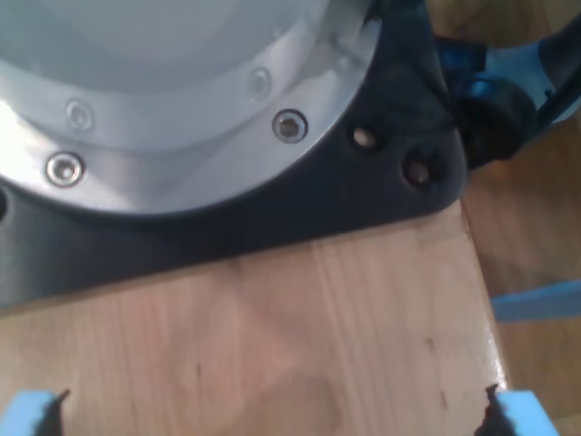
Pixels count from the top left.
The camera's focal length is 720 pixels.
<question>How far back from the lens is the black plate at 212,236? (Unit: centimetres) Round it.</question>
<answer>roughly 17 centimetres</answer>
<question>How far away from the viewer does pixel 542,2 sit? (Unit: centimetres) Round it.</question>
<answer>roughly 108 centimetres</answer>
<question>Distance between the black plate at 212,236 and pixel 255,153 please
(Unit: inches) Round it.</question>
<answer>roughly 1 inch</answer>
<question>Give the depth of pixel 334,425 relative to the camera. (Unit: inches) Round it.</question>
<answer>roughly 7 inches</answer>
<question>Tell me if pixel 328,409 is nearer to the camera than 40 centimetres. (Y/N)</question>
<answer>Y</answer>
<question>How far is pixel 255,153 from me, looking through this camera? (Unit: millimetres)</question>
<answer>roughly 160 millimetres</answer>
